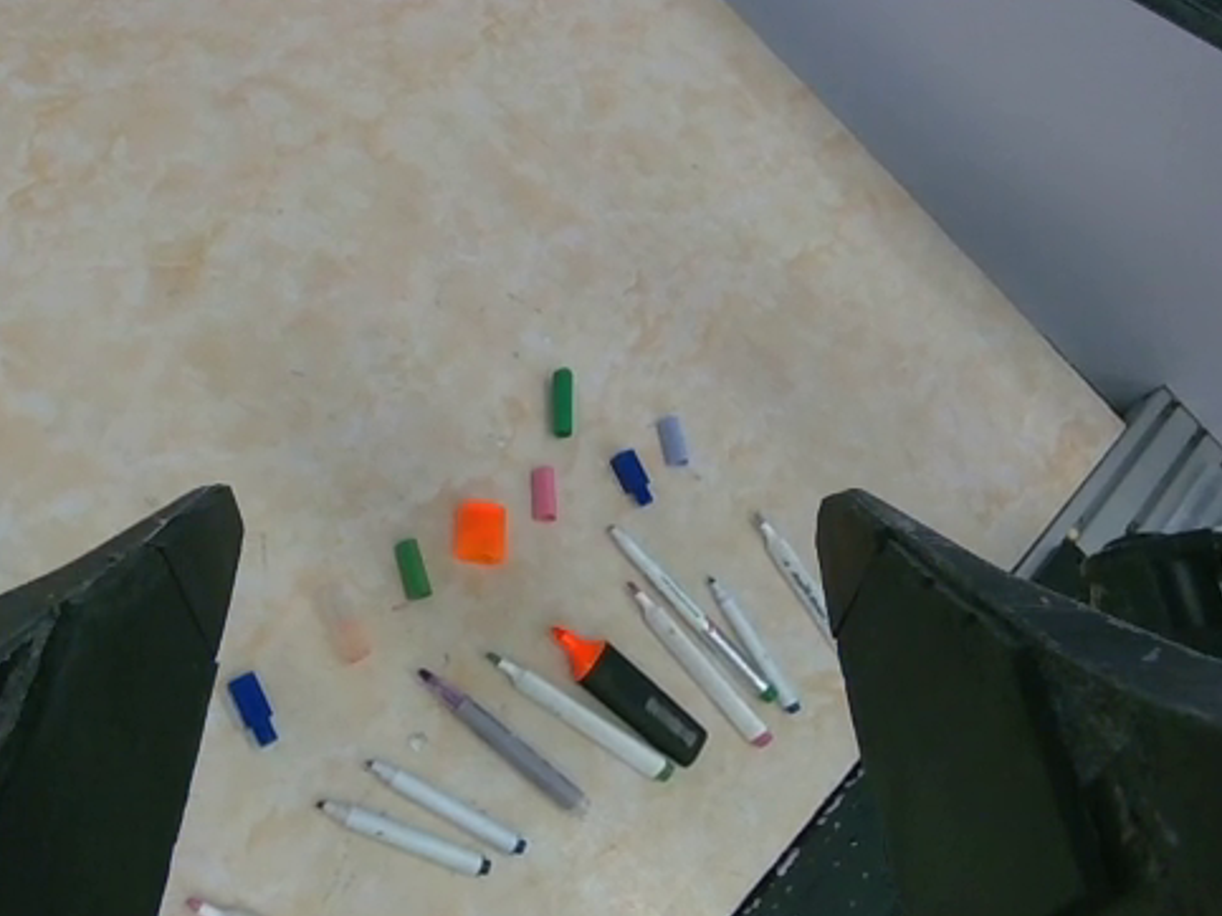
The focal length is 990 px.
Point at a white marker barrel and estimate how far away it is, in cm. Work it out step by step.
Location: (431, 798)
Edge pixels: (368, 762), (522, 849)
Span in pixels = √((522 − 368)² + (849 − 762)²) = 177 px
Physical span ≈ 8.3 cm
Distance = focal length × physical span / span in pixels = 990 × 8.3 / 177 = 46.4 cm
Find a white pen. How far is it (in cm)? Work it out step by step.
Location: (656, 616)
Edge pixels: (627, 583), (766, 745)
Span in pixels = √((766 − 627)² + (745 − 583)²) = 213 px
Physical span ≈ 11.3 cm
Distance = focal length × physical span / span in pixels = 990 × 11.3 / 213 = 52.5 cm
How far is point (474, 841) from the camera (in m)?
0.466
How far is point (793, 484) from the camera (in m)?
0.629
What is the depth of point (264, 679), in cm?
46.9
